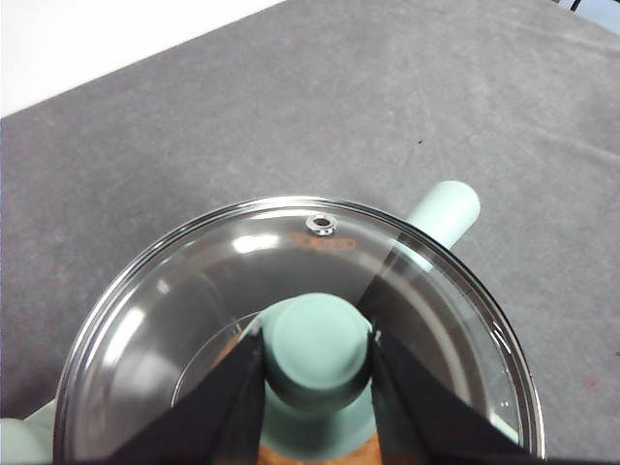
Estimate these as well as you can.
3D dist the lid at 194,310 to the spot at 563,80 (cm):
53.2
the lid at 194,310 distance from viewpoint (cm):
17.4
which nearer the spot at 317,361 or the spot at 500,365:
spot at 317,361
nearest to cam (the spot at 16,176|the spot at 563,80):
spot at 16,176
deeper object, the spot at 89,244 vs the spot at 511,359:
spot at 89,244
